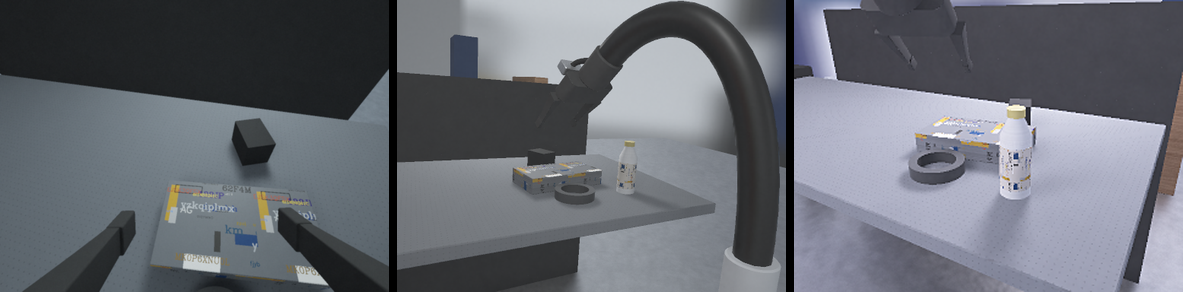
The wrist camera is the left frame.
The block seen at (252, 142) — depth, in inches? 14.2 inches.
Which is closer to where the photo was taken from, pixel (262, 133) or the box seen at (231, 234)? The box seen at (231, 234).
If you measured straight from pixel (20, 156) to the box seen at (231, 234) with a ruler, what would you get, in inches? 19.6 inches.
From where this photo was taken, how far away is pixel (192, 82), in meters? 0.691 meters.
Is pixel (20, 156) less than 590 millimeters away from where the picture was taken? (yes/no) Yes.
